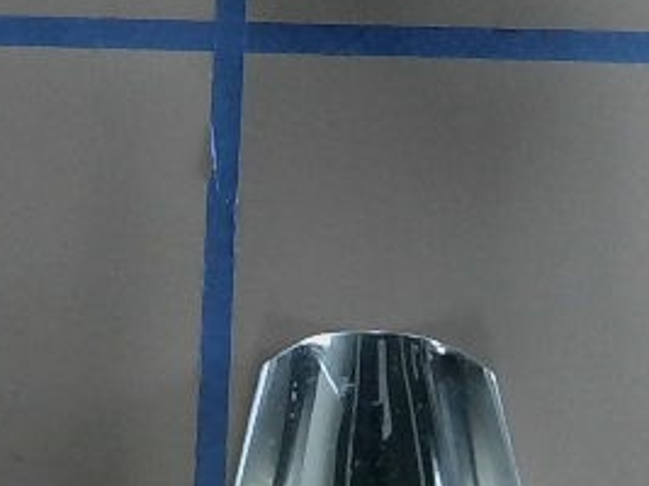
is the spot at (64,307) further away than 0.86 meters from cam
Nope.
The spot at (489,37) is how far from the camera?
0.375 meters.
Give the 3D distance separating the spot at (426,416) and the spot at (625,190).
0.098 meters.
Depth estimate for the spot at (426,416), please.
0.345 meters.
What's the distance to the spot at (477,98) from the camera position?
0.372 meters.
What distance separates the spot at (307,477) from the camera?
0.340 meters.
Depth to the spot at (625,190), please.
0.370 meters.
